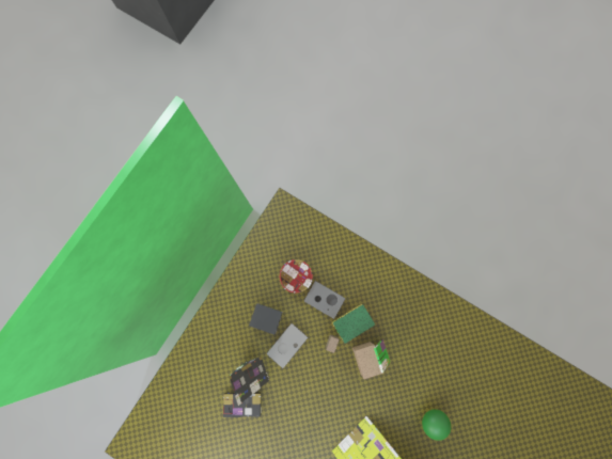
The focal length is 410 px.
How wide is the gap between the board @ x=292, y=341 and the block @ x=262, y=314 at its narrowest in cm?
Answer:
1.5 centimetres
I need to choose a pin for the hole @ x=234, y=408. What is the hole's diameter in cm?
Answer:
2.6 centimetres
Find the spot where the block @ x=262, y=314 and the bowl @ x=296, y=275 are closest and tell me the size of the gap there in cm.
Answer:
5.4 centimetres
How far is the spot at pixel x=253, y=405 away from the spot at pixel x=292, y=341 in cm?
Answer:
17.7 centimetres
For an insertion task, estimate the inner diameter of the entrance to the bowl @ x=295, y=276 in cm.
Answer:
7.9 centimetres
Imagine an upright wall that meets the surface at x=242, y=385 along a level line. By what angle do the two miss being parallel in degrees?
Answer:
16 deg
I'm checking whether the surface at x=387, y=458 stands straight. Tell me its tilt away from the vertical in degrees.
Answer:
56 deg
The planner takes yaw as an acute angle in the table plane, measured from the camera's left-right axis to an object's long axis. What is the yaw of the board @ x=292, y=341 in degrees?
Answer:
50 deg
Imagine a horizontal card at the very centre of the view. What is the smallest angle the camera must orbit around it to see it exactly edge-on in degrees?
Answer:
80 deg
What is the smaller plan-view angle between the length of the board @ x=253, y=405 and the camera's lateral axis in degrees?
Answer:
1 deg
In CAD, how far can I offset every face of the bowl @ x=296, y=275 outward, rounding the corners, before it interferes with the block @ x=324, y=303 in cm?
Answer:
0.9 centimetres
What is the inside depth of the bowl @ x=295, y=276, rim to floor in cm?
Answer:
3.3 centimetres
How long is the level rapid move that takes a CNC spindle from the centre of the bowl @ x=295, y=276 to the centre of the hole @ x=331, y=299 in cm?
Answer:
11.0 centimetres
